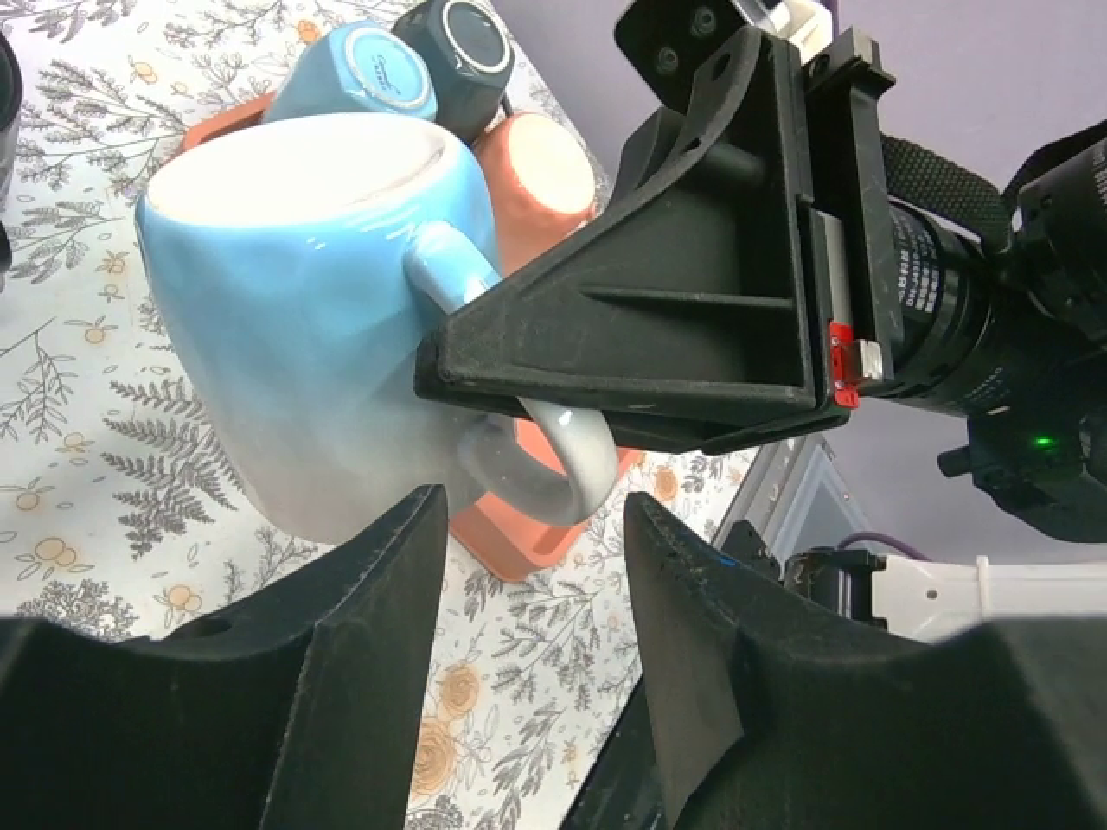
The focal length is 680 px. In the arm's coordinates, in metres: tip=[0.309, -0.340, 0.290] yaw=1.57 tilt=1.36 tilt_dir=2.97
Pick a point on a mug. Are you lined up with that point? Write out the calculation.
Mug: at (301, 286)
Where the gripper would land if lowered vertically: (205, 625)
Offset right in the image: about -0.056 m, after correcting for the viewing angle (in raw pixels, the point is right of the landing spot)
Offset up in the image: about 0.036 m
Image right, in the arm's axes = (cos(yaw), sin(yaw)) = (cos(1.57), sin(1.57)) = (0.001, 1.000)
Image up, in the arm's axes = (-sin(yaw), cos(yaw)) = (-1.000, 0.001)
Move = offset right * image right + offset up * image up = -0.056 * (0.001, 1.000) + 0.036 * (-1.000, 0.001) = (-0.036, -0.056) m
Target = tip + move = (0.309, -0.340) + (-0.036, -0.056) = (0.273, -0.396) m
Distance to move = sqrt((-0.036)^2 + (-0.056)^2) = 0.067 m
Lined up (within 0.02 m)? 0.067 >= 0.02, so no
